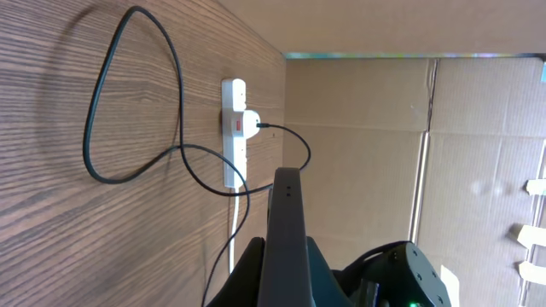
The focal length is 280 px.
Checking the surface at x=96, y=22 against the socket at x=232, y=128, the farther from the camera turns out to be the socket at x=232, y=128.
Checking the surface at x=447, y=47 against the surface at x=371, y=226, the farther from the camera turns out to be the surface at x=371, y=226.
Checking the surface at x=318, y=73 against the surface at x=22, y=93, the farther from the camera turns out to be the surface at x=318, y=73.
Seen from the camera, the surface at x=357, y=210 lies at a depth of 0.920 m.
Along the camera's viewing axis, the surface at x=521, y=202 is 0.786 m out.
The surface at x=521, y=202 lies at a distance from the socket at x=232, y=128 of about 0.856 m.
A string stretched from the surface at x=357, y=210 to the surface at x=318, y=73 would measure 0.468 m.
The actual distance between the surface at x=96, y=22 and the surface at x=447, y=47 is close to 0.762 m.
